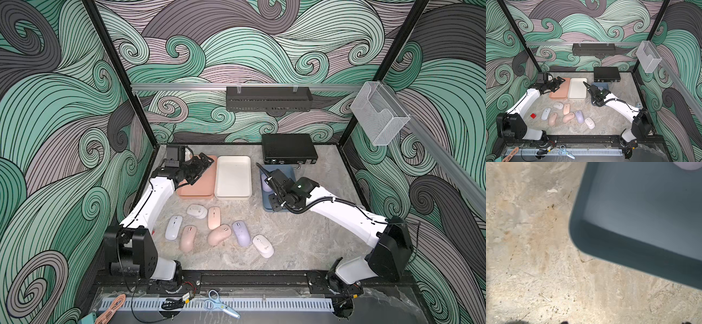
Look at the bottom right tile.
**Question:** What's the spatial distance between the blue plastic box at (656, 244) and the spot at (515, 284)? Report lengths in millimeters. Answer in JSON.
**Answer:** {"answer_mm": 171}

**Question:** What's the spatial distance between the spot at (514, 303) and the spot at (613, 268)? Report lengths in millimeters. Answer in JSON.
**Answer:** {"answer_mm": 120}

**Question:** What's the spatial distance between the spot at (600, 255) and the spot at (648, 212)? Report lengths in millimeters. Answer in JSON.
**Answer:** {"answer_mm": 81}

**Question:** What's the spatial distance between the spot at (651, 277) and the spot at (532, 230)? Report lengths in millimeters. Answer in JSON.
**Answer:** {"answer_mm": 152}

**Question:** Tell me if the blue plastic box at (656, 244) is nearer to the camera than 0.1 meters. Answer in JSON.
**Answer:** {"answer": false}

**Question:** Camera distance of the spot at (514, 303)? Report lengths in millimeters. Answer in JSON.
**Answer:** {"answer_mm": 244}

